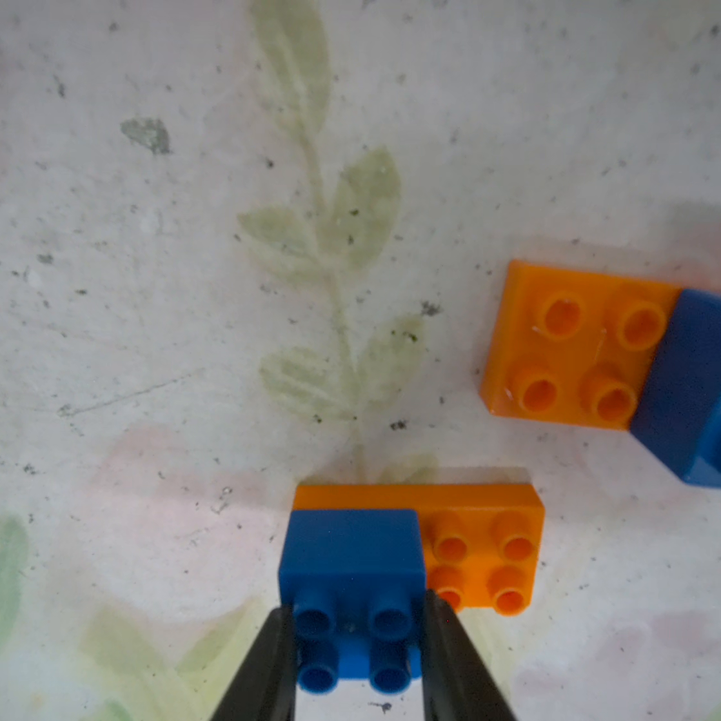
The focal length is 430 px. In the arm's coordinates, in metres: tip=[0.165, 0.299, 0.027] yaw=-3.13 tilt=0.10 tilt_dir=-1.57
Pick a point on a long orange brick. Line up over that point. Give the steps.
Long orange brick: pixel (478, 549)
Where the gripper would land: (356, 626)
Offset right in the picture ≈ 0.031 m
Offset up in the picture ≈ 0.004 m
Picture right, in the arm's axes = (cos(yaw), sin(yaw)) = (cos(-3.13), sin(-3.13)) = (-1.000, -0.012)
Picture up, in the arm's axes = (-sin(yaw), cos(yaw)) = (0.012, -1.000)
Move = offset right × picture right + offset up × picture up = 0.031 × (-1.000, -0.012) + 0.004 × (0.012, -1.000) = (-0.031, -0.004) m
Target = tip + move = (0.165, 0.299) + (-0.031, -0.004) = (0.134, 0.295) m
Length of the move = √((-0.031)² + (-0.004)²) = 0.031 m
Lined up before the move (within 0.02 m)? 0.031 ≥ 0.02, so no
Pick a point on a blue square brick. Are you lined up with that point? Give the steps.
Blue square brick: pixel (353, 556)
Where the gripper would land: (356, 626)
Offset right in the picture ≈ -0.001 m
Offset up in the picture ≈ 0.015 m
Picture right, in the arm's axes = (cos(yaw), sin(yaw)) = (cos(-3.13), sin(-3.13)) = (-1.000, -0.012)
Picture up, in the arm's axes = (-sin(yaw), cos(yaw)) = (0.012, -1.000)
Move = offset right × picture right + offset up × picture up = -0.001 × (-1.000, -0.012) + 0.015 × (0.012, -1.000) = (0.001, -0.015) m
Target = tip + move = (0.165, 0.299) + (0.001, -0.015) = (0.166, 0.284) m
Length of the move = √(0.001² + (-0.015)²) = 0.015 m
Lined up (within 0.02 m)? 0.015 < 0.02, so yes
